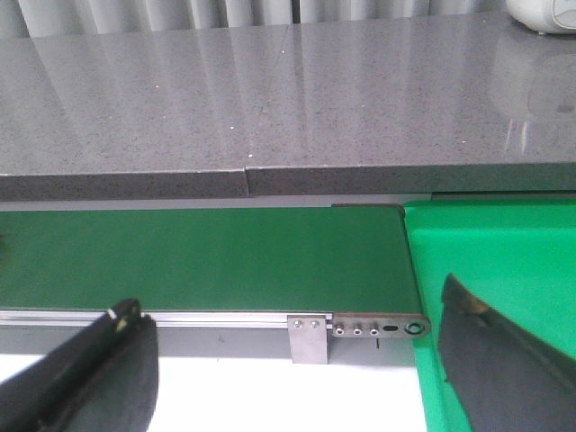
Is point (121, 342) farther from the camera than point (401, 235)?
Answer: no
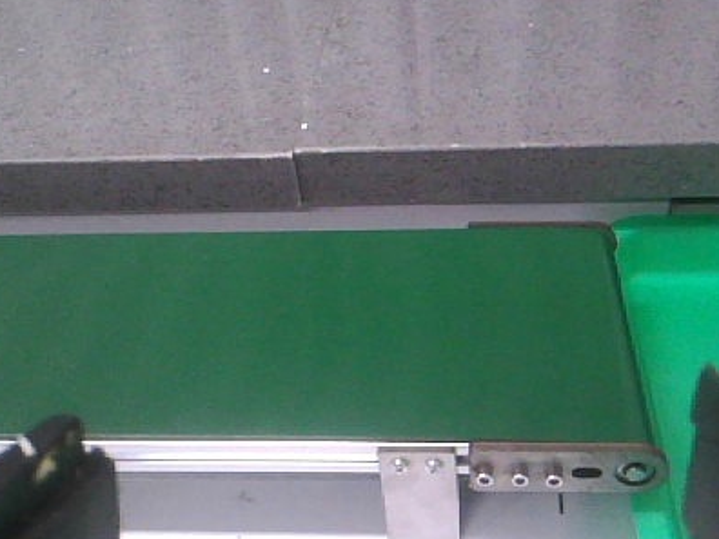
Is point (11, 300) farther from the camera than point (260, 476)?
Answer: yes
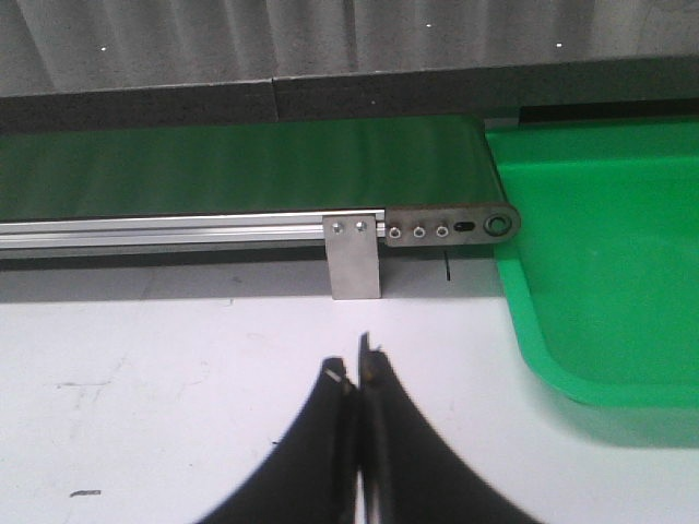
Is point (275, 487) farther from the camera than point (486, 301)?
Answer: no
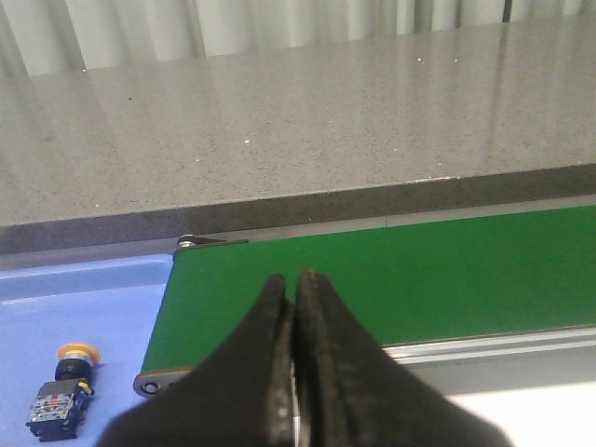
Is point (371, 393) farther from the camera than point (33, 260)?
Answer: no
